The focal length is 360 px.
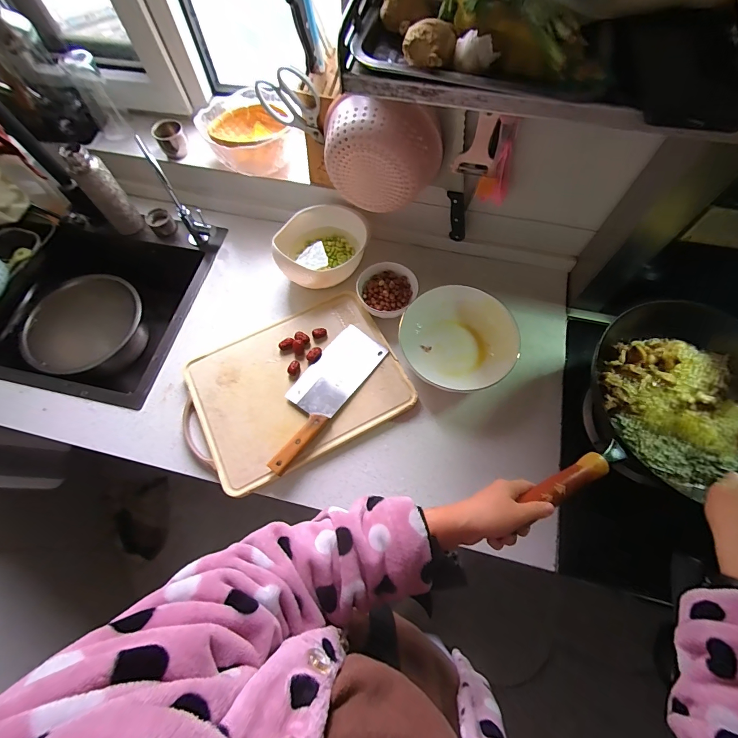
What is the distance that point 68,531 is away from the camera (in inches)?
48.50

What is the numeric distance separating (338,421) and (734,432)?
1.988 feet

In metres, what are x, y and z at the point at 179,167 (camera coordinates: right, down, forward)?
(-0.369, -0.392, 0.710)

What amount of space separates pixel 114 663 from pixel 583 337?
82.8cm

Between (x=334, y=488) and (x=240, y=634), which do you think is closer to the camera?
(x=240, y=634)

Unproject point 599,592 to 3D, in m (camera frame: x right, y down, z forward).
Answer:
(0.378, 0.366, 0.598)

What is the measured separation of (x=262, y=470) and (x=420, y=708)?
412 millimetres

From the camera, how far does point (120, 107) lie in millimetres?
841

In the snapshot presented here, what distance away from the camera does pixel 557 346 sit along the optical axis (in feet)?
2.387

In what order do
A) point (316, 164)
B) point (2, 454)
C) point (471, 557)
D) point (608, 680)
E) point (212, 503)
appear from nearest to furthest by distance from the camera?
1. point (608, 680)
2. point (316, 164)
3. point (2, 454)
4. point (471, 557)
5. point (212, 503)

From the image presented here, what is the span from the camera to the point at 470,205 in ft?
2.308

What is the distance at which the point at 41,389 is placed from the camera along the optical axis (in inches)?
26.82

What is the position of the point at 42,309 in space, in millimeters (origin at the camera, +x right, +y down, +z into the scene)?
(-803, -145, 896)

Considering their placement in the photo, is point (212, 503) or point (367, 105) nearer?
point (367, 105)

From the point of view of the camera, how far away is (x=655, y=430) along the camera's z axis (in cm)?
56.2

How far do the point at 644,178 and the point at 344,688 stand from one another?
76.3 cm

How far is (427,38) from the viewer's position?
349mm

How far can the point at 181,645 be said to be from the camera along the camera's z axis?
8.91 inches

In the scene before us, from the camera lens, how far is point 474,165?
2.068 ft

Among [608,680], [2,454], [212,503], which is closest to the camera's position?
[608,680]

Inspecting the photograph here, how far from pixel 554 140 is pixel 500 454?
1.758 ft

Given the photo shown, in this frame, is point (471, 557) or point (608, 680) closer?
point (608, 680)

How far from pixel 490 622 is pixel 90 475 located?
1.391m
